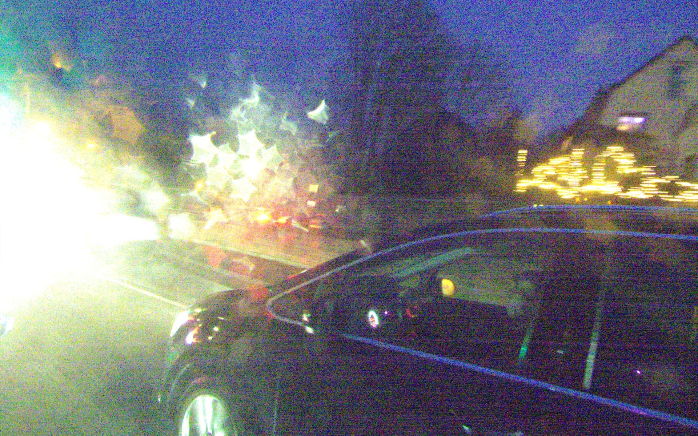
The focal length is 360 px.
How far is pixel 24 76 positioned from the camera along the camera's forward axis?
763 cm

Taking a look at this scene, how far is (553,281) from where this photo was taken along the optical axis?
148 cm

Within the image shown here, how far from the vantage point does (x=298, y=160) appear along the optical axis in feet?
207

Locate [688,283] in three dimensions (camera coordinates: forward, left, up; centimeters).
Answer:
(110, -104, -17)

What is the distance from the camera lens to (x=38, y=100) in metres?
24.8

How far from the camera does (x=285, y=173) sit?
63818 mm

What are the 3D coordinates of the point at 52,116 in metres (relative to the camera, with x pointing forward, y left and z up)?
(25.79, 21.41, 7.68)

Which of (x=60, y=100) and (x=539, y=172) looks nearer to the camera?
(x=539, y=172)

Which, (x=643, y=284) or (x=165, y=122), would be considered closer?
(x=643, y=284)

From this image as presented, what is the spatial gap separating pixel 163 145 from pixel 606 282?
79.7 feet

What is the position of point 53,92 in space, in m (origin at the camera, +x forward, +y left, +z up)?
(25.68, 21.23, 9.31)

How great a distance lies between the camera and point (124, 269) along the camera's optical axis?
7801 millimetres

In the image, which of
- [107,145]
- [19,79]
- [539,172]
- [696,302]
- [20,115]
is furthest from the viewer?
[20,115]

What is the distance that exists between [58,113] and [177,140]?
38.7ft

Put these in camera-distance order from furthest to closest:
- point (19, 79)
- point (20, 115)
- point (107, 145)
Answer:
point (20, 115) > point (107, 145) > point (19, 79)

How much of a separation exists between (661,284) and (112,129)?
2444 cm

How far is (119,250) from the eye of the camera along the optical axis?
9081mm

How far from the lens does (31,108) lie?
2501 cm

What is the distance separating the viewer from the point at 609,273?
1216 millimetres

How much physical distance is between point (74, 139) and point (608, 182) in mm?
32974

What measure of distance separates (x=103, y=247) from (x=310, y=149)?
82.4 feet

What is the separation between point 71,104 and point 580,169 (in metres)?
32.4

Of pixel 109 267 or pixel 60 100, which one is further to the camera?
pixel 60 100
